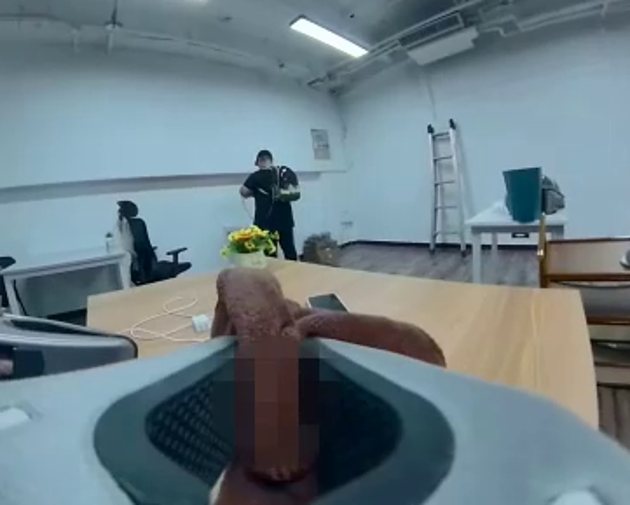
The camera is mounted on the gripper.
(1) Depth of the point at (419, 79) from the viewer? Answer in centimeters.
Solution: 350.3 cm, roughly.
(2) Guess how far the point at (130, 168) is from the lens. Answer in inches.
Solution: Around 90.5 in.
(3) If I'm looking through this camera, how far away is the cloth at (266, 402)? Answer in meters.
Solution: I'd estimate 0.080 m.
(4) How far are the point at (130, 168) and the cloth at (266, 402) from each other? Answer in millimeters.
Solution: I'd say 3092 mm.
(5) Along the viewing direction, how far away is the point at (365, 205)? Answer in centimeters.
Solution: 473.0 cm.
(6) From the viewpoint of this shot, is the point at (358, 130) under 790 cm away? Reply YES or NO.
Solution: YES
